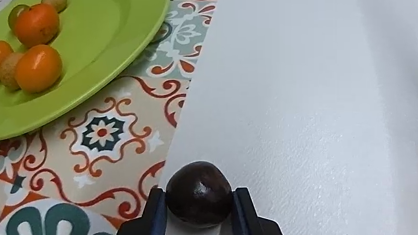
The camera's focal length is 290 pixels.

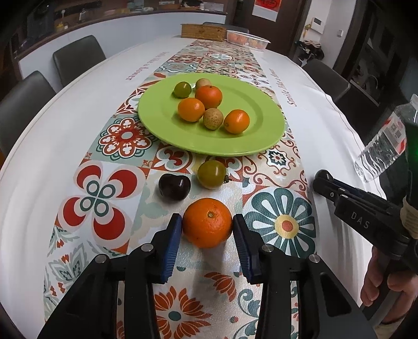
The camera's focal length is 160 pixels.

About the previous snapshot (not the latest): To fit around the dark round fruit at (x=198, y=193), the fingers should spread 2.7 centimetres.
